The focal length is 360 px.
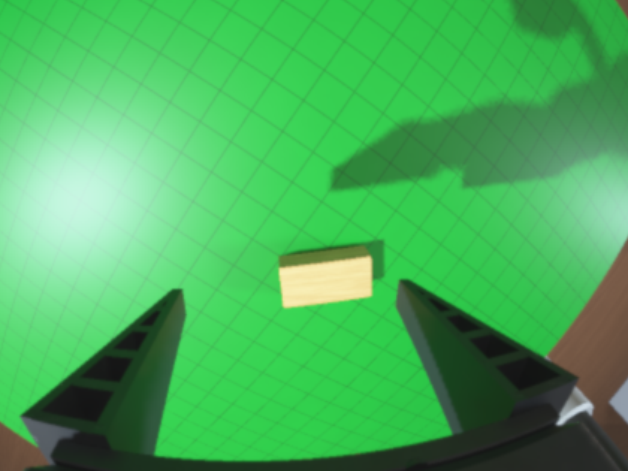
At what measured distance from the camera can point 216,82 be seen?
0.20 m

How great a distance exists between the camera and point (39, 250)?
0.22 meters

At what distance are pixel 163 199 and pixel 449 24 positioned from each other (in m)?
0.22

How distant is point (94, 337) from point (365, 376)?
0.22 metres

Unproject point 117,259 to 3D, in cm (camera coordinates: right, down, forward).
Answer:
(-13.7, 2.0, 23.0)

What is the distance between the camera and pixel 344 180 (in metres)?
0.23

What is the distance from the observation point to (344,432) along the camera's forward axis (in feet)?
1.03

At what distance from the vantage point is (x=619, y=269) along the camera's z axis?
1116 millimetres

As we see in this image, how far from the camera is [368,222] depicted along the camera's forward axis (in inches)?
9.53

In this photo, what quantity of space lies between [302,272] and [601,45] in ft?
1.05

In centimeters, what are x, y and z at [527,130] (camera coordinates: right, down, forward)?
(16.3, -7.2, 23.5)

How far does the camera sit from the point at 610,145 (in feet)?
0.82

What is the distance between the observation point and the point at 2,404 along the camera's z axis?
0.27 meters

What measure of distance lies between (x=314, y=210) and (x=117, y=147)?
0.444ft
